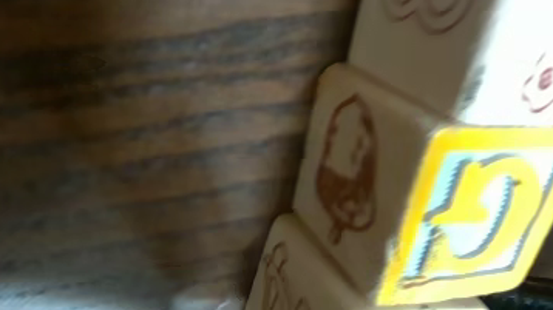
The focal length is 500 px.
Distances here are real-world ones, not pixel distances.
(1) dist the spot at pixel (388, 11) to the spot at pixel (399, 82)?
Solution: 1 cm.
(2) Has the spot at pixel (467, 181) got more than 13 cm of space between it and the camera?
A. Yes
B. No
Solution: B
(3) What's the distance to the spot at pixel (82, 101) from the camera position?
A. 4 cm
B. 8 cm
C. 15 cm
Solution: B
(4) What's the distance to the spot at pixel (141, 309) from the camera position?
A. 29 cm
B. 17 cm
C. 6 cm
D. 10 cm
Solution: D
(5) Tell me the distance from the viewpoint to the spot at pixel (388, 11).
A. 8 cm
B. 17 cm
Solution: A
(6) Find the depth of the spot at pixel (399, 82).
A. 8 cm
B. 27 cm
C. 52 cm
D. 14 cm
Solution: A
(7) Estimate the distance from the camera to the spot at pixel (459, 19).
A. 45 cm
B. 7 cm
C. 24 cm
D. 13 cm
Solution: B
